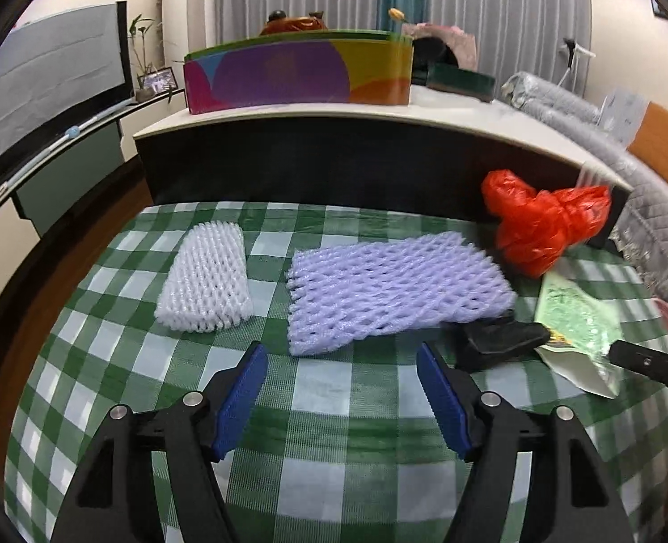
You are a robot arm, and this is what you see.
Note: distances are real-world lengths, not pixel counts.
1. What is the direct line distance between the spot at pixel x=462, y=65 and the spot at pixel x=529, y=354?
approx 75.7cm
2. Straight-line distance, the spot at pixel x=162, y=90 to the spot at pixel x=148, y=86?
About 9.8cm, straight-line.
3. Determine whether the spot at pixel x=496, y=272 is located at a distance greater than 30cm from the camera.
No.
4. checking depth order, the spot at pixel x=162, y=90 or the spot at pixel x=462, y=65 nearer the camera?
The closer one is the spot at pixel x=462, y=65.
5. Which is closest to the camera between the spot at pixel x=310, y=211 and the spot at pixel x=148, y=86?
The spot at pixel x=310, y=211 is nearer the lens.
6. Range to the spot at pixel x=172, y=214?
Around 26.7cm.
